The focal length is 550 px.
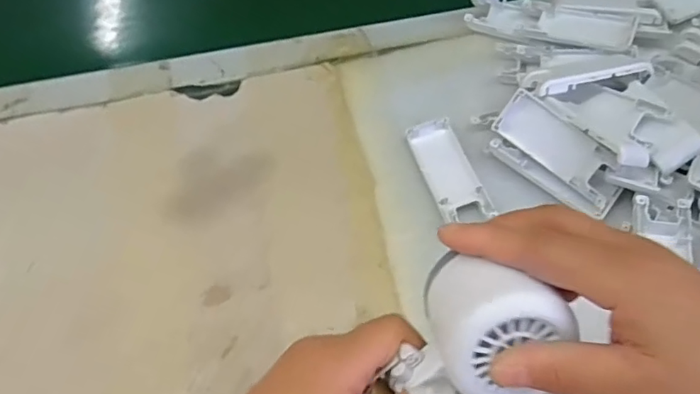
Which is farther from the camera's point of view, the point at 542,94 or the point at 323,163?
the point at 323,163

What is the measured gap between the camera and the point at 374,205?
17.19 inches

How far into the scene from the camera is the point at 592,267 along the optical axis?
7.75 inches

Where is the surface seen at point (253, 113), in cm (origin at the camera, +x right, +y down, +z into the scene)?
(-8.2, -7.3, 50.0)

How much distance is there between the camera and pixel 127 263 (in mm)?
433

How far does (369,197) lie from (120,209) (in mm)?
195

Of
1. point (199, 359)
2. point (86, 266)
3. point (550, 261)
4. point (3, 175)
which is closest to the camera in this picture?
point (550, 261)

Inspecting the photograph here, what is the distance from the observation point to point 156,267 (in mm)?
427

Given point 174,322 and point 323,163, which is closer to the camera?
point 174,322

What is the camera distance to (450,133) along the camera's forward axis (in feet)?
1.486

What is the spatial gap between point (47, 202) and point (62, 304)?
94mm

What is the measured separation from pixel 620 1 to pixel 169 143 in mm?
435

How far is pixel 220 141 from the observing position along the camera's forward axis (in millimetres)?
484

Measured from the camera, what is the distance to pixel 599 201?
0.397 m

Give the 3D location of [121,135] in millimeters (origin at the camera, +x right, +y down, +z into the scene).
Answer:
(-192, -52, 502)

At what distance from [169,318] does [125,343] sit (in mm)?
32

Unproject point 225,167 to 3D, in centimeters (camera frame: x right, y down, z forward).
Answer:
(-10.0, -2.4, 46.8)

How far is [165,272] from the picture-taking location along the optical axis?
0.424 meters

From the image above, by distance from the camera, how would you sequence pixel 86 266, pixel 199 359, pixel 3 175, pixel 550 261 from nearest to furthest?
1. pixel 550 261
2. pixel 199 359
3. pixel 86 266
4. pixel 3 175

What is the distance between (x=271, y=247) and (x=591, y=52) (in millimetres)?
322

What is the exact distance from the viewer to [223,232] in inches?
17.26

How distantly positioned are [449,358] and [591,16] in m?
0.394

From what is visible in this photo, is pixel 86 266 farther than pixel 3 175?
No
